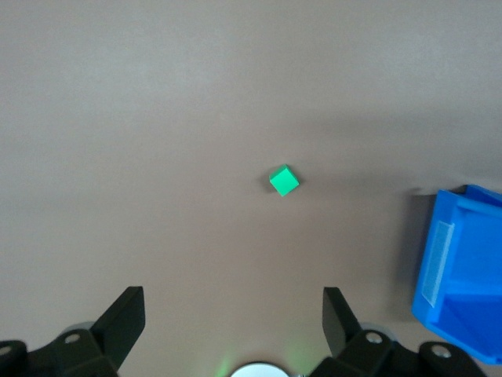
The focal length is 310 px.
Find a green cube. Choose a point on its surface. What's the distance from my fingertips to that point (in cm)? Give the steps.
Where the fingertips would meet: pixel (234, 306), depth ≈ 16.4 cm
Green cube: pixel (283, 180), depth ≈ 49.3 cm
Forward = object depth − fingertip depth = 49.3 − 16.4 = 32.9 cm
Right of the fingertips ≈ 5.9 cm
Down from the fingertips ≈ -8.1 cm
Distance = √(forward² + right² + down²) = √(32.9² + 5.9² + (-8.1)²) = 34.4 cm
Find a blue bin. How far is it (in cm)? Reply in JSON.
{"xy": [457, 302], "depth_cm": 56.8}
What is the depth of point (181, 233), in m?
0.56
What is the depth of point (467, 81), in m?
0.48
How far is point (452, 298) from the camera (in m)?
0.58
